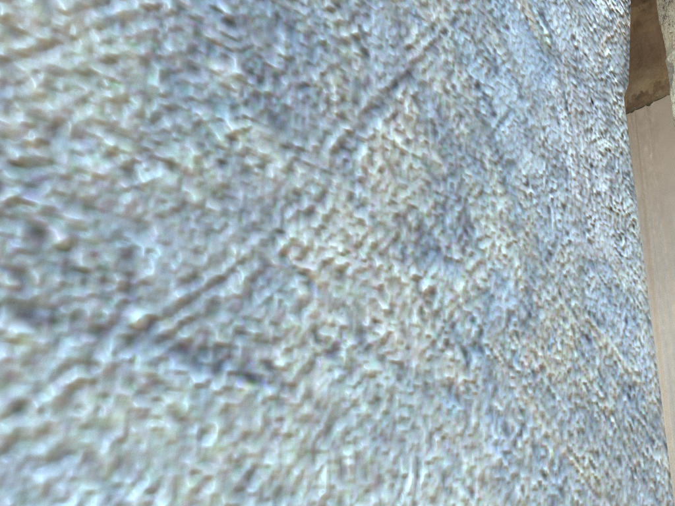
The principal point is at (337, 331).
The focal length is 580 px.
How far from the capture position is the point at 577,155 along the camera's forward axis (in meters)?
0.51

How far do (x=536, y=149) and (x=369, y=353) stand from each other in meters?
0.26

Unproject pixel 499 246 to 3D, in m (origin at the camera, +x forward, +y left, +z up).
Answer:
(0.41, -0.11, 0.06)

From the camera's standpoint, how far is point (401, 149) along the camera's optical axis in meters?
0.35

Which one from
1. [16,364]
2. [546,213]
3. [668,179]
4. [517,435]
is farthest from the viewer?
[668,179]

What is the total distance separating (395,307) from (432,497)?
107 mm

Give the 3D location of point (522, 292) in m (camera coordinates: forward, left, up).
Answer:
(0.41, -0.13, 0.03)

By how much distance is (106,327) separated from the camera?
0.73 ft

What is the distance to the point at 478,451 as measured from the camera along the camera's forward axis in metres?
0.35

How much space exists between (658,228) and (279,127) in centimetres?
1301

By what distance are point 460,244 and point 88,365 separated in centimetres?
25

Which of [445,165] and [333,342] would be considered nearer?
[333,342]

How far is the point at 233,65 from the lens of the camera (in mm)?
283

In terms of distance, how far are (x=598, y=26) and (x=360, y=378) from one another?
0.52 metres

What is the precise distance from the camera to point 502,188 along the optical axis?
421 mm

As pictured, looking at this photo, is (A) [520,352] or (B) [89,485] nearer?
(B) [89,485]

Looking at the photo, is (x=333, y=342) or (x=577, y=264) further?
(x=577, y=264)

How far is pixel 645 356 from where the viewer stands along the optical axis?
53 centimetres

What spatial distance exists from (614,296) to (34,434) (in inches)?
18.4

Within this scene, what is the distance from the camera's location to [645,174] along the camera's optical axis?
11.8 metres

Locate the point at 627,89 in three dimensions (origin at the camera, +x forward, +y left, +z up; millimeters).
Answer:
(12533, -6282, 5224)

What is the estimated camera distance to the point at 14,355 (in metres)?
0.20

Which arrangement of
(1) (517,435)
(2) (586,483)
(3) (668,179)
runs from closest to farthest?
(1) (517,435) < (2) (586,483) < (3) (668,179)
